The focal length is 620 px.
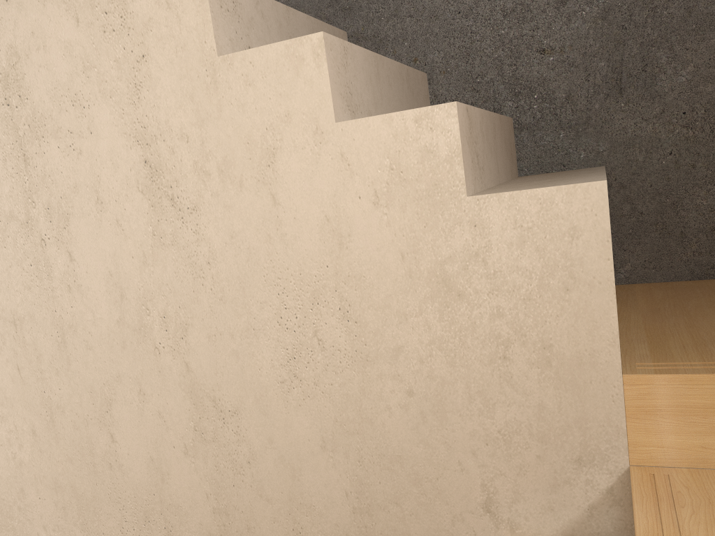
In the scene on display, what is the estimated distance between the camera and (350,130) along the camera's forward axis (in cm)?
125

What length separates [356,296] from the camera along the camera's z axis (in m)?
1.31

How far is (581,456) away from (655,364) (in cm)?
23

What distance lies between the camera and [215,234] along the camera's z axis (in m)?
1.41

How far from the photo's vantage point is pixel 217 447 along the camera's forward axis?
1524mm

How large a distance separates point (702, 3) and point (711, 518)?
1355 mm

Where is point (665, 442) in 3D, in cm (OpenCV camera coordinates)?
(57, 32, 114)

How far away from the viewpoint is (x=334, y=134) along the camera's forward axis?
4.15ft

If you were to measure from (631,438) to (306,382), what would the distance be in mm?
675

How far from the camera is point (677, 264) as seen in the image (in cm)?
180

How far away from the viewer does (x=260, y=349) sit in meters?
1.43

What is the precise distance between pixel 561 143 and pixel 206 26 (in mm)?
1087

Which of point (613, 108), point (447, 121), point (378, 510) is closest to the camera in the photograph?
point (447, 121)

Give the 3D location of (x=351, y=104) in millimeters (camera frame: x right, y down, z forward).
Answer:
(-13, -357, 1349)

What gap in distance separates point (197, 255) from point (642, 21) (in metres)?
1.37

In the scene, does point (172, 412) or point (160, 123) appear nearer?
point (160, 123)

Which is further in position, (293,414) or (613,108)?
(613,108)

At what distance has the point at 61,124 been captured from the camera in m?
1.52

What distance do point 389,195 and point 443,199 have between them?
0.37ft

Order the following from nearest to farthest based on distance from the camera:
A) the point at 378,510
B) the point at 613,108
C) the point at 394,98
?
1. the point at 378,510
2. the point at 394,98
3. the point at 613,108

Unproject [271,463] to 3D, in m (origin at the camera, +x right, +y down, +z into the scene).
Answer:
(-0.21, 0.47, 1.47)

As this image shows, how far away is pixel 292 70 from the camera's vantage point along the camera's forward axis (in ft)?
4.17
